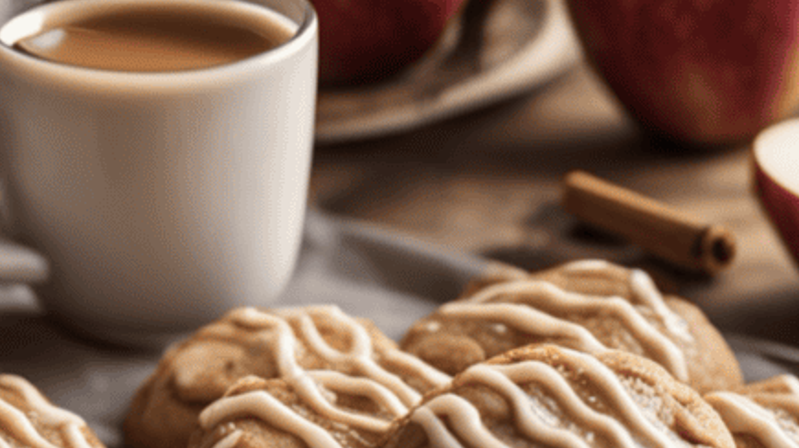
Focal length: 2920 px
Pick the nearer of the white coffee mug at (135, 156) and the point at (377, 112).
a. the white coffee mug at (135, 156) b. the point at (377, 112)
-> a
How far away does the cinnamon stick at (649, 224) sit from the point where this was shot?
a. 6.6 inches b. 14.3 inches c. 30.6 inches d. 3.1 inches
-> c
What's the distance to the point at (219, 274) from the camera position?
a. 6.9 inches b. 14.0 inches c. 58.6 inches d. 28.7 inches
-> d
